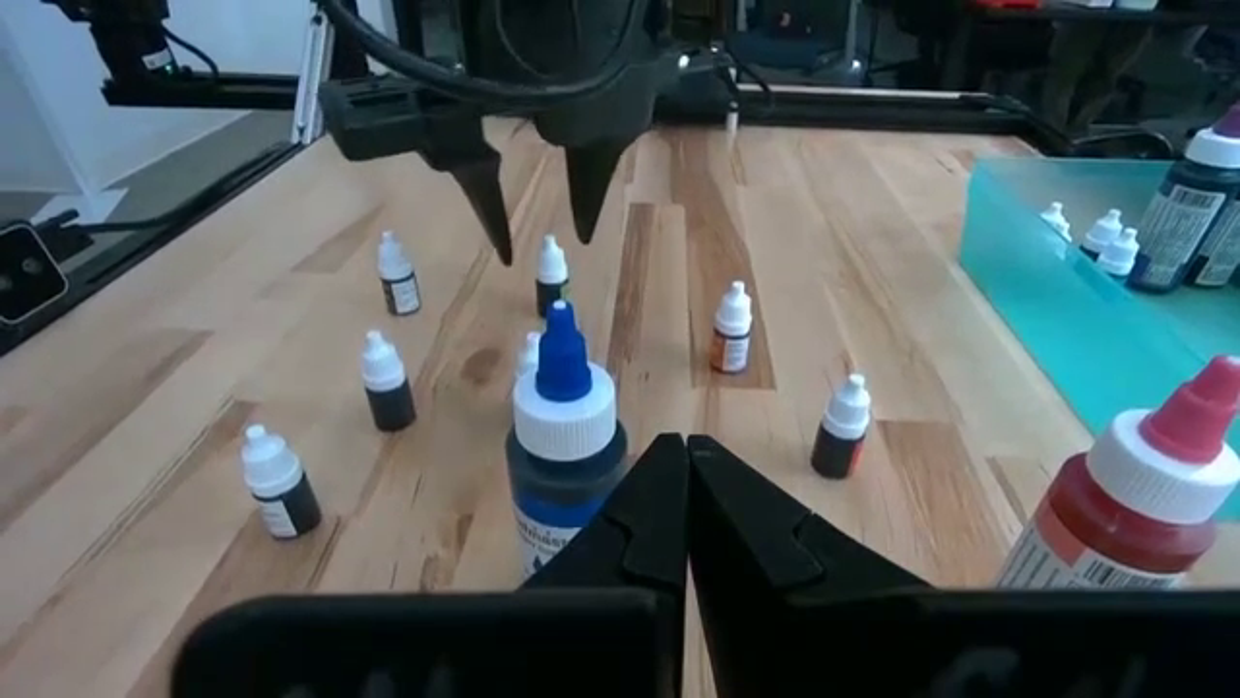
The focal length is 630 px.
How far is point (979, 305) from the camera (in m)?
0.393
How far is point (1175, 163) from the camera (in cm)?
37.8
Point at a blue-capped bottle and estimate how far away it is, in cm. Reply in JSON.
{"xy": [566, 446], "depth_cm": 16.4}
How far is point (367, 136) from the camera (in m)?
0.249
